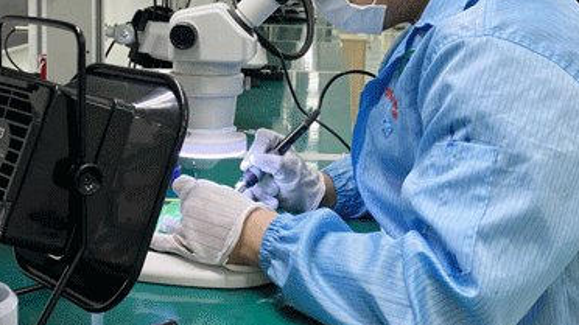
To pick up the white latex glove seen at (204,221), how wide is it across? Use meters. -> 0.11 meters.
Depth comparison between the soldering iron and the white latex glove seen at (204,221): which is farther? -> The soldering iron.
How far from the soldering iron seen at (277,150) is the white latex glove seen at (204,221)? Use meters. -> 0.32 meters.
